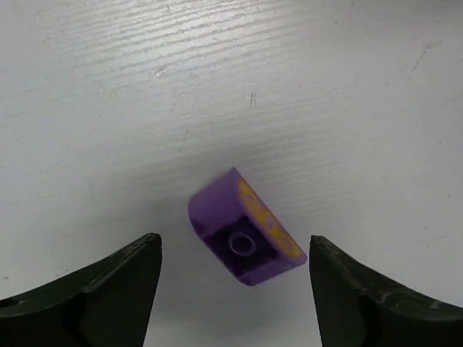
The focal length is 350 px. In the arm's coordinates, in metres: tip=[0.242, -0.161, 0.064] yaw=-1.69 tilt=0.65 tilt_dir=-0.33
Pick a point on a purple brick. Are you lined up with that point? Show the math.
Purple brick: at (231, 220)
Going straight down, the gripper lands at: (228, 226)
Offset right in the image: about 0.002 m
Offset up in the image: about 0.003 m
Image right, in the arm's axes = (cos(yaw), sin(yaw)) = (cos(-1.69), sin(-1.69)) = (-0.119, -0.993)
Image up, in the arm's axes = (-sin(yaw), cos(yaw)) = (0.993, -0.119)
Move = offset right * image right + offset up * image up = 0.002 * (-0.119, -0.993) + 0.003 * (0.993, -0.119) = (0.003, -0.002) m
New position = tip + move = (0.242, -0.161) + (0.003, -0.002) = (0.245, -0.163) m
Length of the move = sqrt(0.003^2 + (-0.002)^2) = 0.004 m
Lined up (within 0.02 m)? 0.004 < 0.02, so yes
